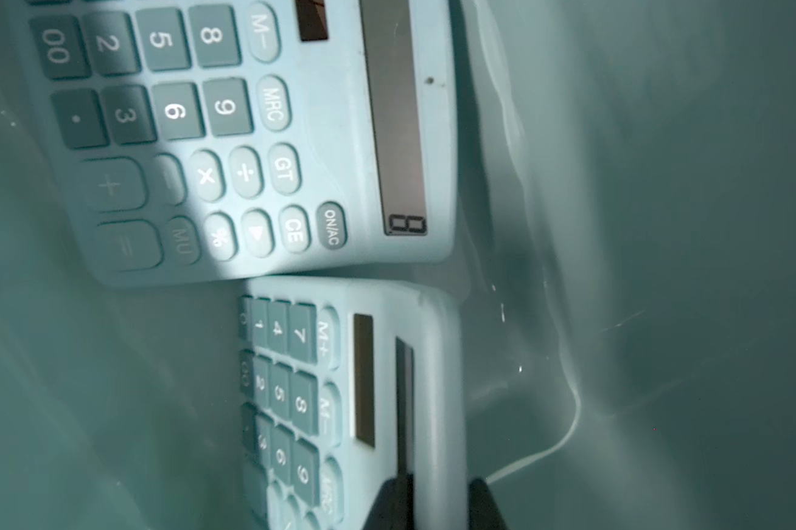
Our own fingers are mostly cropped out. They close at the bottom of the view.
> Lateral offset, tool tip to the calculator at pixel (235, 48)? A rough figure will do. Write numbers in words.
Seven centimetres left
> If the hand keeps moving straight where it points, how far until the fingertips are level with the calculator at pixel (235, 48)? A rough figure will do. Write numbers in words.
Nine centimetres
